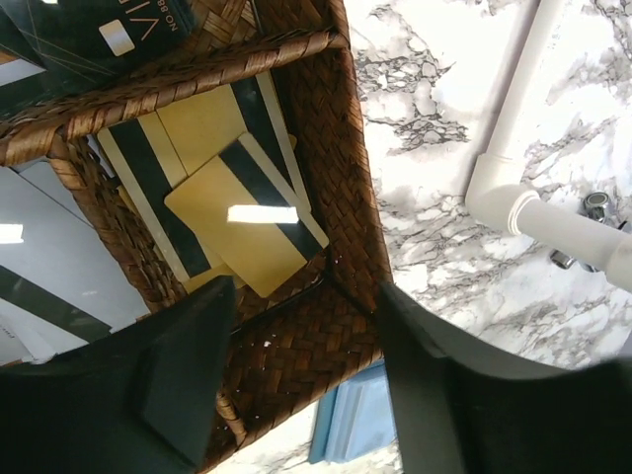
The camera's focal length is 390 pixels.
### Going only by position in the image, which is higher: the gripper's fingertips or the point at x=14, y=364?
the gripper's fingertips

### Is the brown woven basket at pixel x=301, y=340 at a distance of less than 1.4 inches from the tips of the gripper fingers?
no

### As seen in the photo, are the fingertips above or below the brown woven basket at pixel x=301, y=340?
above

